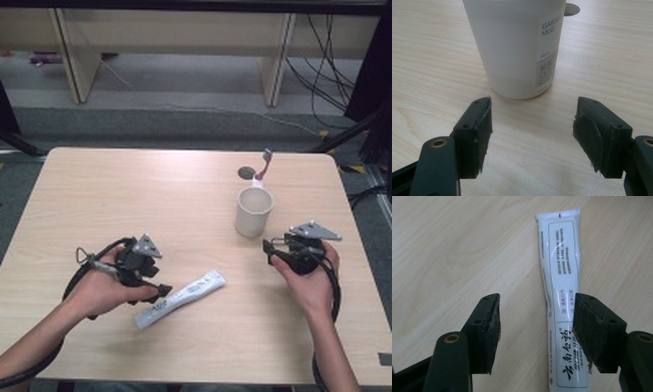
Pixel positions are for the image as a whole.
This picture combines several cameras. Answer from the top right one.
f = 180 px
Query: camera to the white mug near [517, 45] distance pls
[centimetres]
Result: Maybe 12.4 centimetres.
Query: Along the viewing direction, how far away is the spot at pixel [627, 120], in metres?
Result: That's 0.157 metres.
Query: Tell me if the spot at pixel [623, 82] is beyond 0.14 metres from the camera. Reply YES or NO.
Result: YES.
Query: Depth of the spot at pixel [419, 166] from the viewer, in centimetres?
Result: Depth: 5.4 centimetres.
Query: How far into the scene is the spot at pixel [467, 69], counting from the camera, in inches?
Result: Its depth is about 8.2 inches.
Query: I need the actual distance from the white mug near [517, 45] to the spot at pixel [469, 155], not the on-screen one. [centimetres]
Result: roughly 8.2 centimetres
